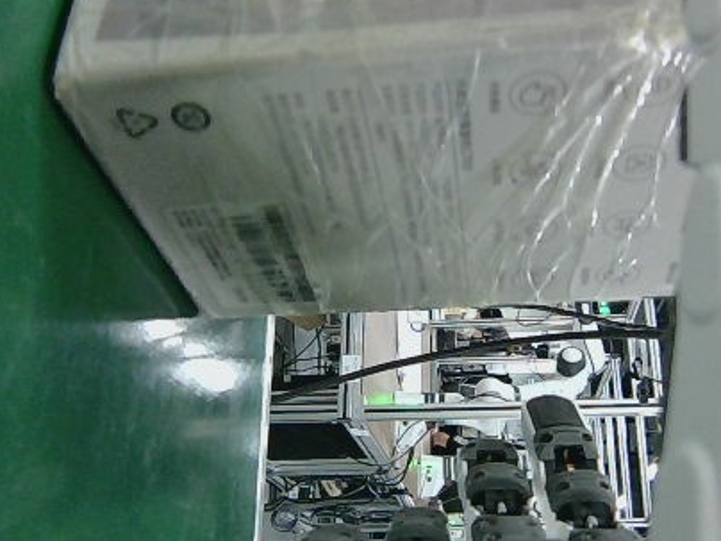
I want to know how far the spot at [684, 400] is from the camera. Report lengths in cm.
6.4

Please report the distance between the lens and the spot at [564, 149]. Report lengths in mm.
138

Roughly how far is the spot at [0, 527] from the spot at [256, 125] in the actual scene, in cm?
7.2

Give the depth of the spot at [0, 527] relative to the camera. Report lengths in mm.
113

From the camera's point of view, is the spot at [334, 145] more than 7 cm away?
yes

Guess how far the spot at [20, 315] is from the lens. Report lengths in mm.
119

